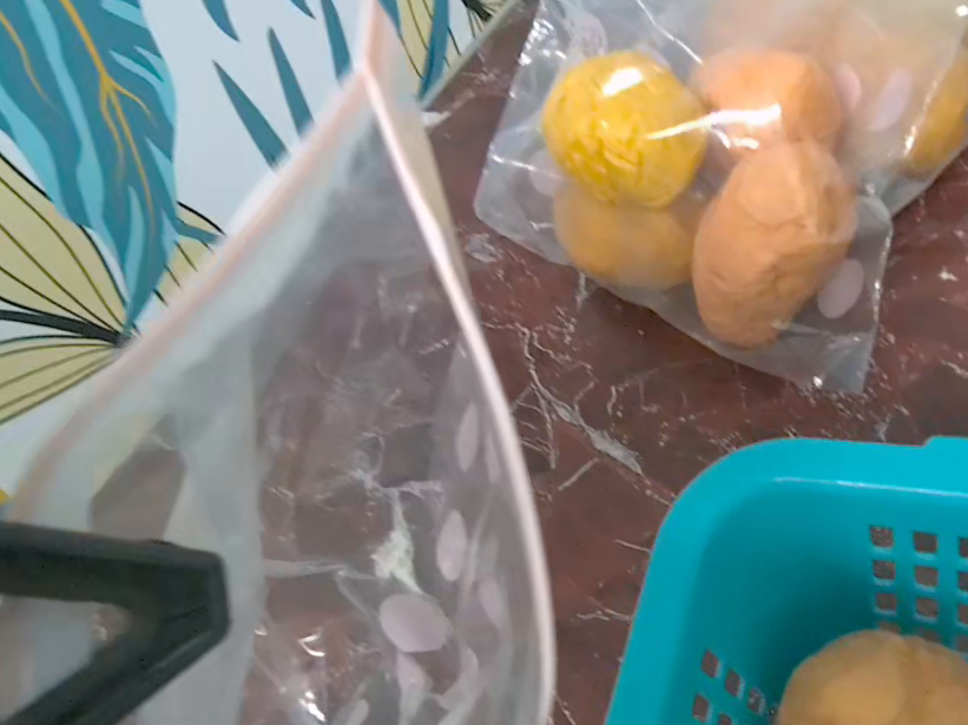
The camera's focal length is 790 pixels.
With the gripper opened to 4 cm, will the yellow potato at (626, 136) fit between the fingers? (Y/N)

N.

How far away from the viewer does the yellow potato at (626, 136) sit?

The yellow potato at (626, 136) sits about 0.313 m away.

